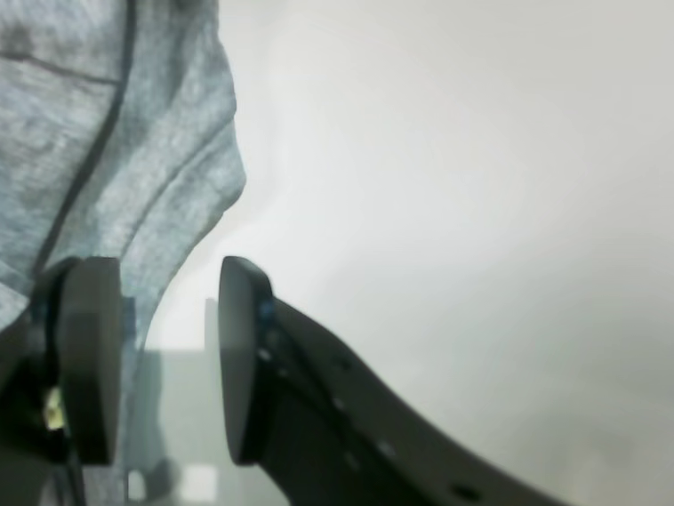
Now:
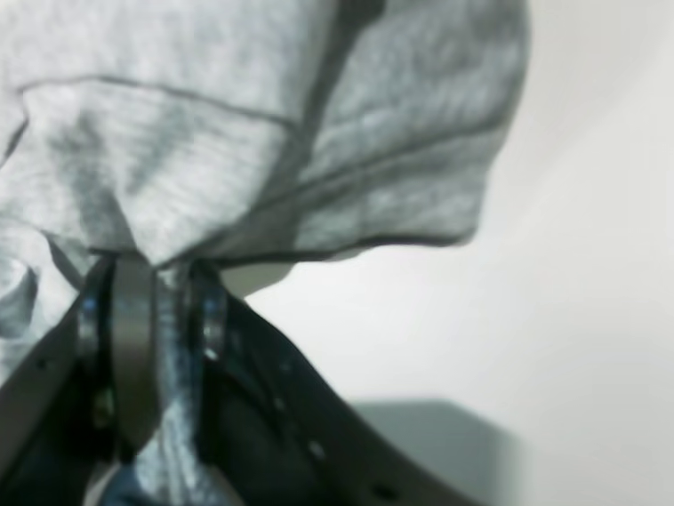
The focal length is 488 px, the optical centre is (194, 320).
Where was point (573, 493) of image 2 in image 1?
[385, 267]
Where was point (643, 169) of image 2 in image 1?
[456, 92]
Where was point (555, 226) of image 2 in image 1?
[410, 114]
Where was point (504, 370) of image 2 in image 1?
[367, 193]
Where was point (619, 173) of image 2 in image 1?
[445, 91]
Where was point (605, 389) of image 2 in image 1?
[412, 211]
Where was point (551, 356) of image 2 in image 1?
[392, 189]
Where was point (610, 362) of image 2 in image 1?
[418, 197]
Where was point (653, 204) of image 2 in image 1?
[456, 113]
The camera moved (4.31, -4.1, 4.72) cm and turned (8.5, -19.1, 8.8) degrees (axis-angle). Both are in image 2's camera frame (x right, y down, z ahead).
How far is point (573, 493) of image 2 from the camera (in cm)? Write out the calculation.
Same point in image 1: (385, 267)
Lens distortion: small
With the camera's turn undone = (385, 267) rotated by (-8.5, 19.1, -8.8) degrees = (598, 288)
Shift in y = 288 − 493 = -205 px
Pixels from centre = 288 − 320 = -32 px
Depth = (focal length × move down − pixels from centre × move ahead) ÷ shift = (488 × (-4.1) − (-32) × 4.72) ÷ (-205) = (-2000.8 − (-151.04)) ÷ (-205) = -1849.76 ÷ (-205) = 9.0 cm
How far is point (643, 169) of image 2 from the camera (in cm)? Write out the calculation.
Same point in image 1: (456, 92)
Lens distortion: too large to triangulate
Estimated depth ≈ 8.4 cm
